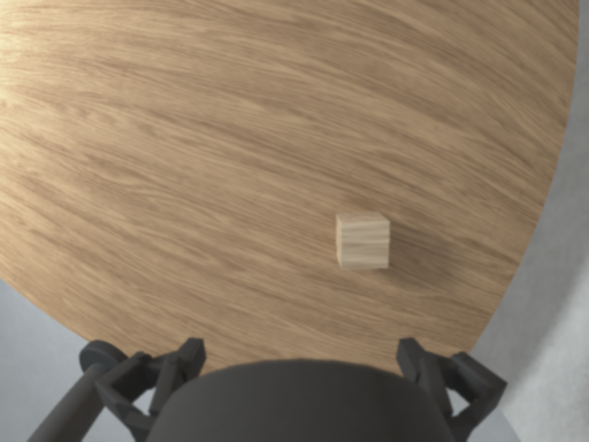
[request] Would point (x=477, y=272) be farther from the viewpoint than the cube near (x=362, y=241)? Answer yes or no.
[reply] Yes
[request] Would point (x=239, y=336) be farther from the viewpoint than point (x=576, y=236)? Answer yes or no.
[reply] No
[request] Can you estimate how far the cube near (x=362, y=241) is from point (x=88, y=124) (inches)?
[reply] Approximately 11.1 inches
